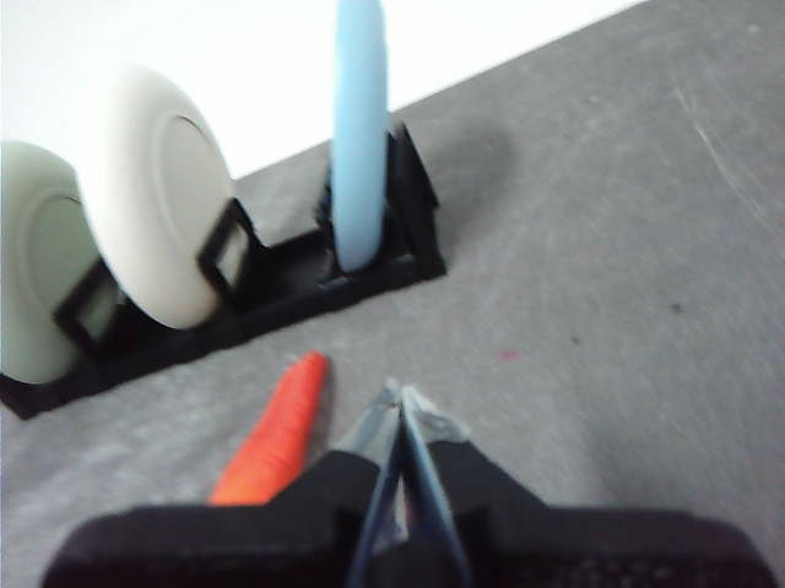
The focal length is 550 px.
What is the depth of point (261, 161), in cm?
78.2
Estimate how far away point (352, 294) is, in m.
0.417
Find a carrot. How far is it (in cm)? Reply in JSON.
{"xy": [268, 459], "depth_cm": 28.3}
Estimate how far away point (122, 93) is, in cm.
35.4
